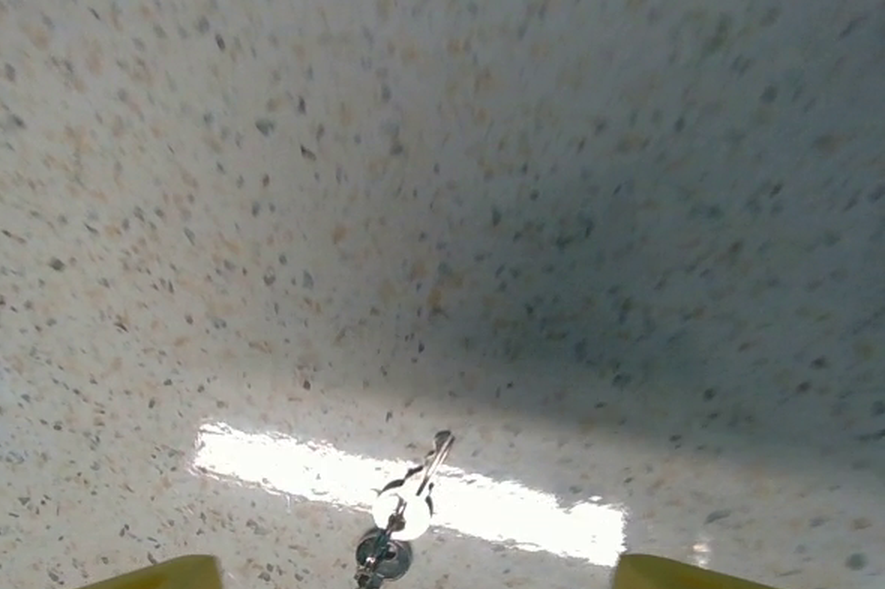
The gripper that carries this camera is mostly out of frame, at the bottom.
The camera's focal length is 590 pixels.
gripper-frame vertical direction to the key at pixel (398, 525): down
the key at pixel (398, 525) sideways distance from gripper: 0.4 centimeters left
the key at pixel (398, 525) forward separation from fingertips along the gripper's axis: 4.6 centimeters
